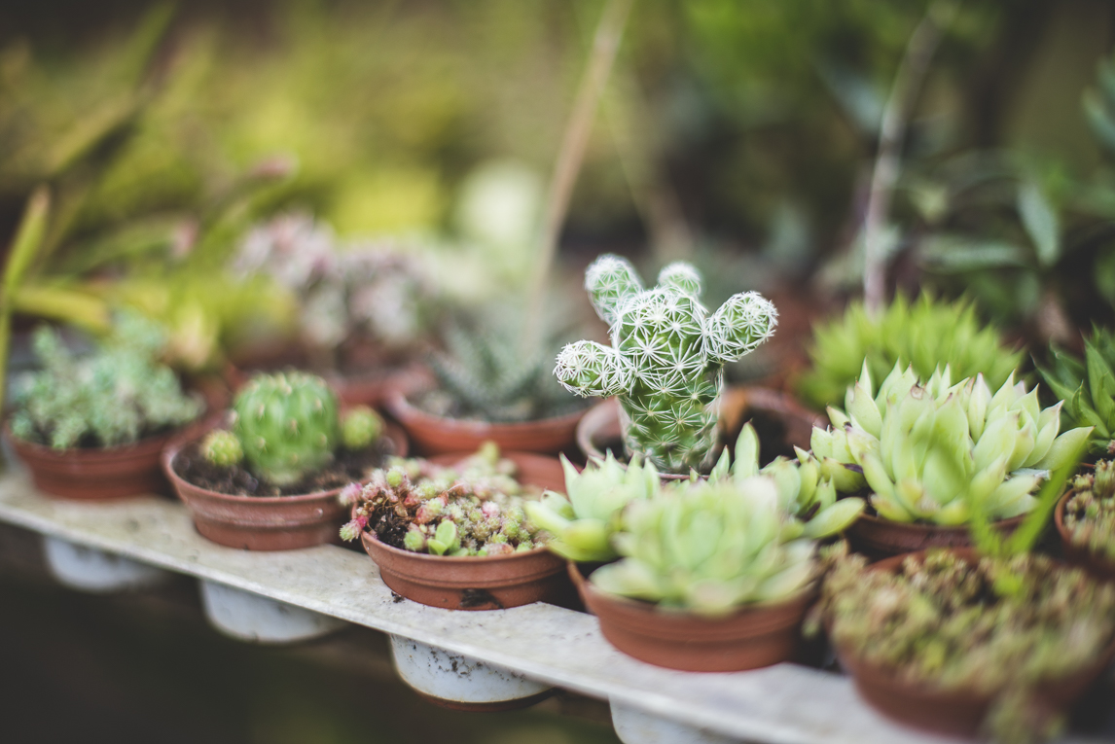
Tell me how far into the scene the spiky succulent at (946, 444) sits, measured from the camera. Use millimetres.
269 mm.
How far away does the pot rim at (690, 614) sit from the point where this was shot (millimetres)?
249 mm.
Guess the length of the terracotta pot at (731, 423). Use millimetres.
104 mm.
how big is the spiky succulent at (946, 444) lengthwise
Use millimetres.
80 mm.
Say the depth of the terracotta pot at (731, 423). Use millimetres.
378 mm.
